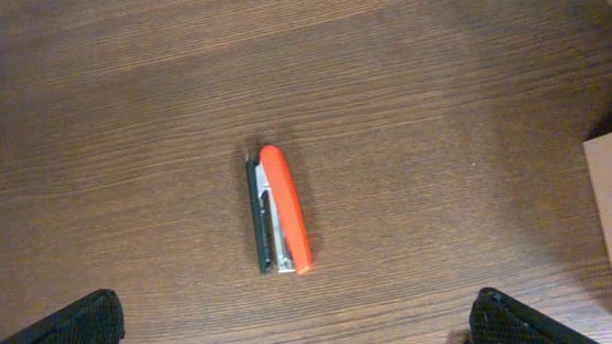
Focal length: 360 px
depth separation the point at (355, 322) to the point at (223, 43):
2.0 inches
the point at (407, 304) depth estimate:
11.0 inches
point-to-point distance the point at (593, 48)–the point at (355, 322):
11.3 inches
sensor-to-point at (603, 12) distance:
11.4 inches
